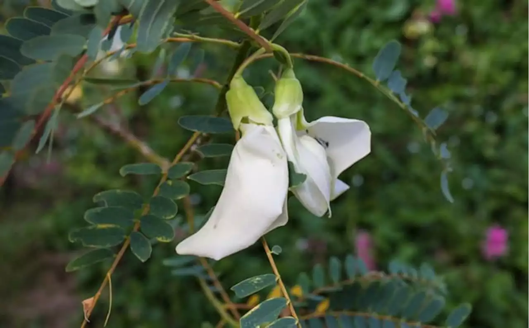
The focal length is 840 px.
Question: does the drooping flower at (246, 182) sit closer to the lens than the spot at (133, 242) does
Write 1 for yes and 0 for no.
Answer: 1

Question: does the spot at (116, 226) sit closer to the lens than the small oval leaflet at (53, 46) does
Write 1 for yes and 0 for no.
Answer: 0

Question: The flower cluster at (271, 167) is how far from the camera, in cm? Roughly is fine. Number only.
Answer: 36

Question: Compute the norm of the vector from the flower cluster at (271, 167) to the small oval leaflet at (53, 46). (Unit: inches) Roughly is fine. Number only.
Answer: 4

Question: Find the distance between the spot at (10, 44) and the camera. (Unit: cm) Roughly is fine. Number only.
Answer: 38

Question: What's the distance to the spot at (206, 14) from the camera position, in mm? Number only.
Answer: 361

